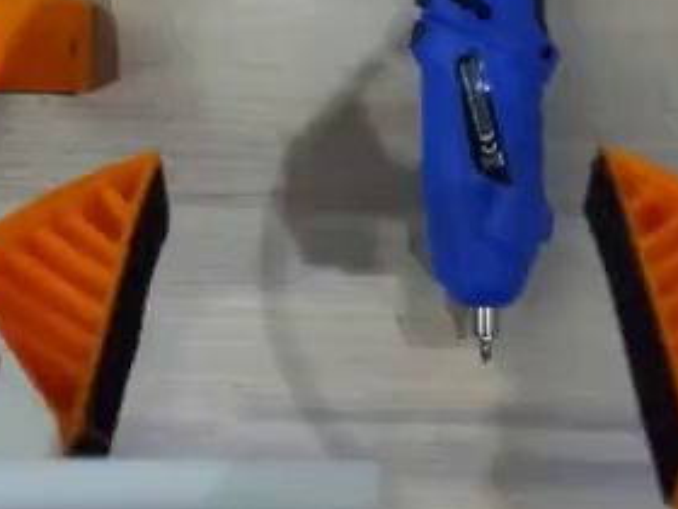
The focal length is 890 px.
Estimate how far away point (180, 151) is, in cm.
37.5
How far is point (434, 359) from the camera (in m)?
0.371
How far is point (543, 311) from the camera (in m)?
0.367
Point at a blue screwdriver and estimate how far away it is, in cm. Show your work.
Pixel: (480, 52)
Endpoints: (416, 66), (554, 57)
Size in the image = sqrt((554 - 416)**2 + (66 - 57)**2) = 138 px
Real size ~ 5.3 cm
Distance from the camera = focal length * real size / size in the image = 890 * 5.3 / 138 = 34.2 cm
